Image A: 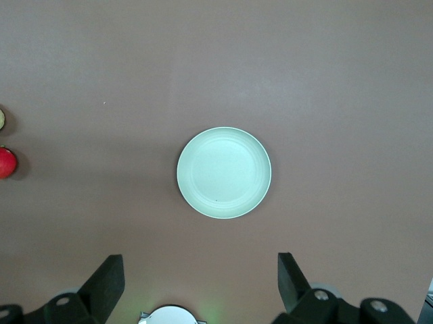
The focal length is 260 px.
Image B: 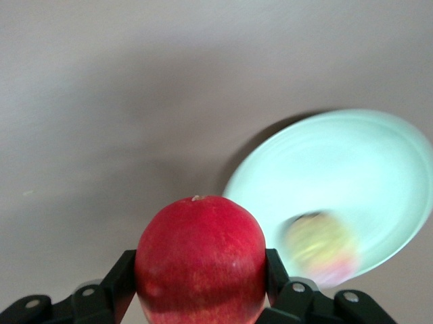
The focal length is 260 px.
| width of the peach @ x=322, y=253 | 7.0 cm |
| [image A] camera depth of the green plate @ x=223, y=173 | 64.4 cm |
